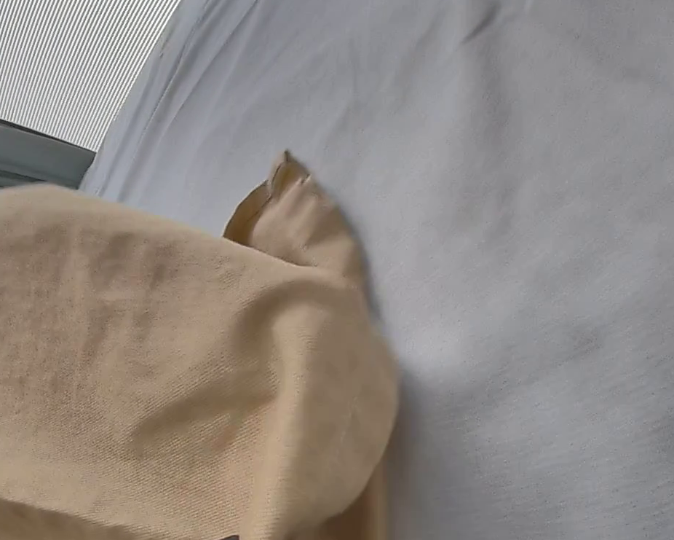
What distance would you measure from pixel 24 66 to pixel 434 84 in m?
1.313

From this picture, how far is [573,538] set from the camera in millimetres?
82

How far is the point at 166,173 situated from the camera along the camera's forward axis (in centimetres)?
39.4

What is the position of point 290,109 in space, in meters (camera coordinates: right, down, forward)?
(-0.027, -0.105, 0.243)

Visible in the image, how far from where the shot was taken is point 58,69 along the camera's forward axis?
3.003 ft

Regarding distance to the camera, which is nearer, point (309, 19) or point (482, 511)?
point (482, 511)

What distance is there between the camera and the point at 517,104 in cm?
13.5

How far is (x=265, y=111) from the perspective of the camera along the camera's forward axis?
0.877 ft

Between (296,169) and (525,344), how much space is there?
0.476ft

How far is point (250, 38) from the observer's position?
0.339m

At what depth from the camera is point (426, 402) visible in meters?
0.126

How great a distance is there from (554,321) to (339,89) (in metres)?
0.167

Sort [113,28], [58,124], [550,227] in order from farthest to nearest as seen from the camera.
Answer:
[58,124] → [113,28] → [550,227]

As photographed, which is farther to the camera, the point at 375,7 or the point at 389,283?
the point at 375,7

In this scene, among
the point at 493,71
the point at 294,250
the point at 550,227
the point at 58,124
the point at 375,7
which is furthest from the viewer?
the point at 58,124

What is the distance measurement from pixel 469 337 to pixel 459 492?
50 millimetres

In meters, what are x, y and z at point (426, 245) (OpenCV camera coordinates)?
(0.034, -0.010, 0.146)

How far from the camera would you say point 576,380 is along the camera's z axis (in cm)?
9.9

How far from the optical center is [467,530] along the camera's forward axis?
0.329ft

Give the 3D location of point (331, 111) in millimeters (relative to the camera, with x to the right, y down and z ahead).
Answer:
(-1, -88, 211)

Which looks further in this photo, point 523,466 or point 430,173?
point 430,173
